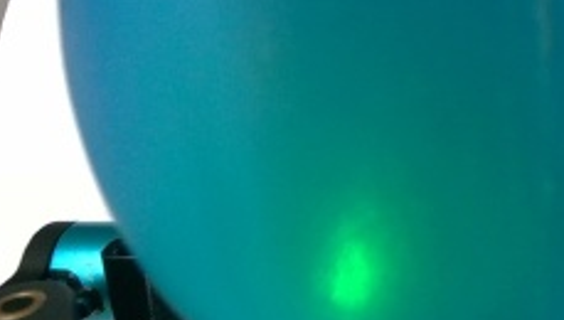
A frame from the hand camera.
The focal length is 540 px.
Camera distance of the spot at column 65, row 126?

From the lens, the spot at column 65, row 126 is about 23.0cm away.

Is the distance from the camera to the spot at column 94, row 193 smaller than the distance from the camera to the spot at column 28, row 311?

No.

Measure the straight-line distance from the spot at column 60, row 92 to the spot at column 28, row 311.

The estimated distance from the spot at column 28, row 311 to the spot at column 60, row 92 is 18.7cm.

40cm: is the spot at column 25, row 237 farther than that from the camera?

No.

